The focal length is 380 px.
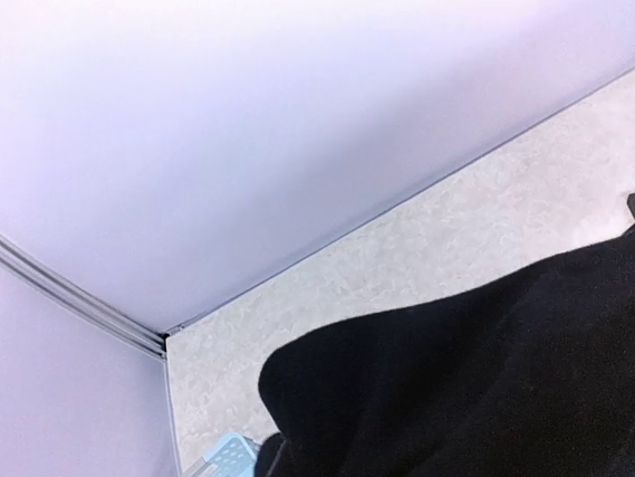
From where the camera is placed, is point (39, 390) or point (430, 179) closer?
point (39, 390)

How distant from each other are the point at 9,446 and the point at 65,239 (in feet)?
0.999

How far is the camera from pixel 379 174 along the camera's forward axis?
58.8 centimetres

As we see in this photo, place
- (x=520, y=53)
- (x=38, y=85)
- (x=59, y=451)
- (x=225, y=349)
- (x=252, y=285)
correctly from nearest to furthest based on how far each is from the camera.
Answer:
(x=38, y=85) < (x=59, y=451) < (x=520, y=53) < (x=225, y=349) < (x=252, y=285)

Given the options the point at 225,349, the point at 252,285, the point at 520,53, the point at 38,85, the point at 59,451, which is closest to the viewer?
the point at 38,85

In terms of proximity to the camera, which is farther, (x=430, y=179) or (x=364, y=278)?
(x=430, y=179)

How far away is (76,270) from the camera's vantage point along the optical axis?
1.781ft

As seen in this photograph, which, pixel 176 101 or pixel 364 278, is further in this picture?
pixel 364 278

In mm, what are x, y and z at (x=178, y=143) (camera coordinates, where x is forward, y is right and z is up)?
(458, -174, 118)

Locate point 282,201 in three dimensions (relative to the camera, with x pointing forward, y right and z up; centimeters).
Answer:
(57.2, -5.1, 5.4)

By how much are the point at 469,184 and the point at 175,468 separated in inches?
26.99

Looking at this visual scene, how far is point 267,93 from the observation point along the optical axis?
447 mm

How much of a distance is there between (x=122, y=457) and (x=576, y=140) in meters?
0.881

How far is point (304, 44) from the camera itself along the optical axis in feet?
1.363

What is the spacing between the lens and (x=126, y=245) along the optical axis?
54.2 cm

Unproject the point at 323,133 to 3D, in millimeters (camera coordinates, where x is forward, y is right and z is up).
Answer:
(511, 7, 140)

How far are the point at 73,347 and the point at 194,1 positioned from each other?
1.727 feet

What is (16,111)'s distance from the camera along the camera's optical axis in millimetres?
350

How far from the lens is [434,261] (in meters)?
0.540

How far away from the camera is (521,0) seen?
428 millimetres

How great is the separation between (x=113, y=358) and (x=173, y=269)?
20.0 centimetres

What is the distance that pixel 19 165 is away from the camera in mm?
396

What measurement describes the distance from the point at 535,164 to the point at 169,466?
2.572 ft
